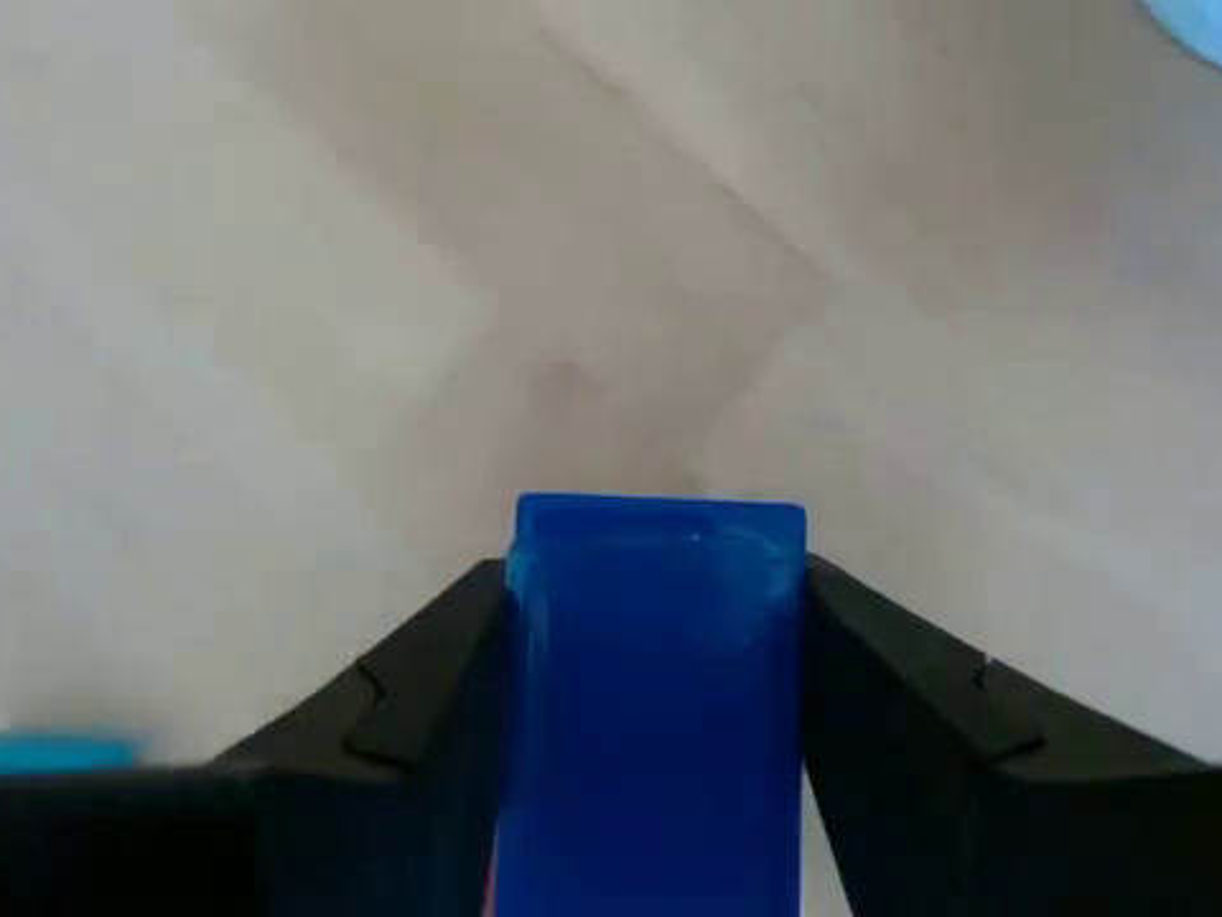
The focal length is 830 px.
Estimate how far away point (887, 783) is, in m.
0.075
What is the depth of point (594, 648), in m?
0.091
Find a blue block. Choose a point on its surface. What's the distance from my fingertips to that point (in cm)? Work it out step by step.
Where the fingertips would meet: pixel (657, 594), depth ≈ 10.9 cm
Blue block: pixel (650, 803), depth ≈ 9.1 cm
Ahead = object depth − fingertip depth = 9.1 − 10.9 = -1.8 cm
Right of the fingertips ≈ -0.3 cm
Down from the fingertips ≈ 2.0 cm
Distance = √(ahead² + right² + down²) = √((-1.8)² + (-0.3)² + 2.0²) = 2.7 cm
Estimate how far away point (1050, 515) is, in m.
0.162
